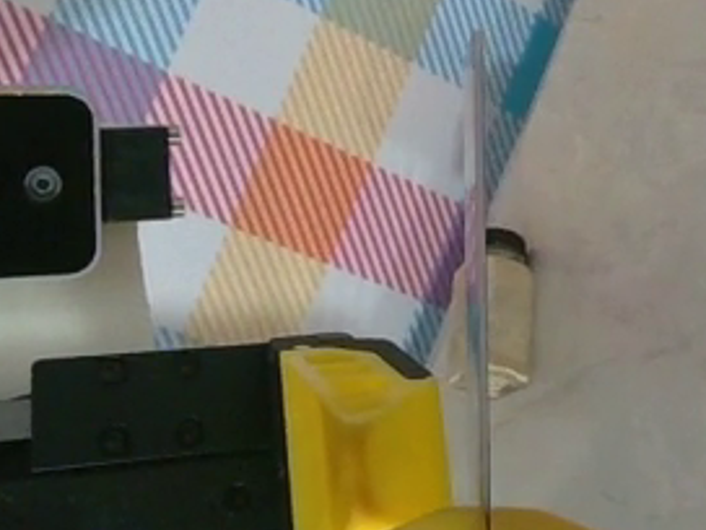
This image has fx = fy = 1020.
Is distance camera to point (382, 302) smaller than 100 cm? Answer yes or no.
yes
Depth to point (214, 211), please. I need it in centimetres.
Maybe 79 cm.
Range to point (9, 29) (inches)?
Point (9, 29) sits about 28 in away.
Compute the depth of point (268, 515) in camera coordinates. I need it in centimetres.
23 cm or so.
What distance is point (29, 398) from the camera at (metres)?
Close to 0.23 m.
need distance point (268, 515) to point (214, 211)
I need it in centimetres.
About 57 cm apart.
